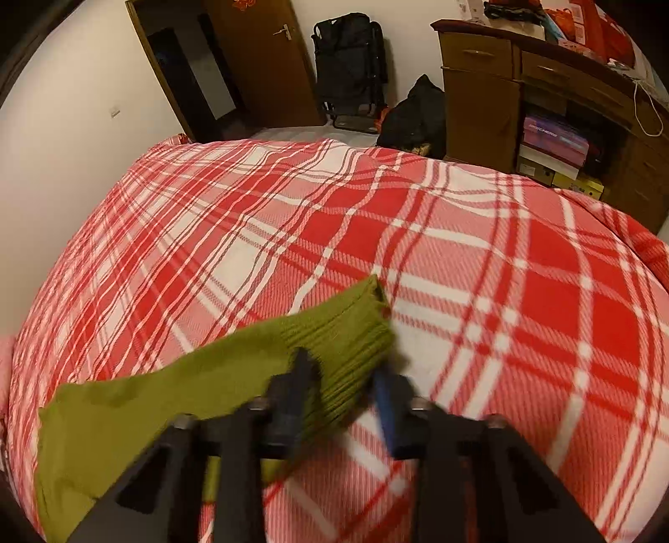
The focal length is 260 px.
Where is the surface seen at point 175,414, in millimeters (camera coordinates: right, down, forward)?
(-113, 90, 138)

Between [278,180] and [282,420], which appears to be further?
[278,180]

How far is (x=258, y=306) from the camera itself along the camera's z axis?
0.544 feet

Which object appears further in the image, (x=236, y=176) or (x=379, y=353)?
(x=236, y=176)

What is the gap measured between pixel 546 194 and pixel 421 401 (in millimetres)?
196

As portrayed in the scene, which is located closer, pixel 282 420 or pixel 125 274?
pixel 282 420

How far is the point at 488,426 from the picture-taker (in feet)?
0.208

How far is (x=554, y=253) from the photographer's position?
0.107 meters

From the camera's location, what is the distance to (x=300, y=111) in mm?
1814

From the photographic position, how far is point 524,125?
65.3 cm

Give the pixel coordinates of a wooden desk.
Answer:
[544,96]

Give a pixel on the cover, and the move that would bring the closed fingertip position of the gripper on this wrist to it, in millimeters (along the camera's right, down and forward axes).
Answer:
[460,251], offset (66, -56, -1)

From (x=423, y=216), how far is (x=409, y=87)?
1667mm

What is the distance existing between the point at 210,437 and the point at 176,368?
0.124m

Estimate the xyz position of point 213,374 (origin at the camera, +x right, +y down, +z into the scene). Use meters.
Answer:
(-0.080, 0.058, 0.147)

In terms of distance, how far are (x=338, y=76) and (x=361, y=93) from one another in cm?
22.6

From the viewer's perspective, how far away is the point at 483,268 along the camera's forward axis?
11.8 cm

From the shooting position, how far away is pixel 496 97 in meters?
0.609

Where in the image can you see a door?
(259, 59)

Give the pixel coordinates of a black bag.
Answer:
(351, 63)

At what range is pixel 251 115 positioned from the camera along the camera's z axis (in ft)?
6.983
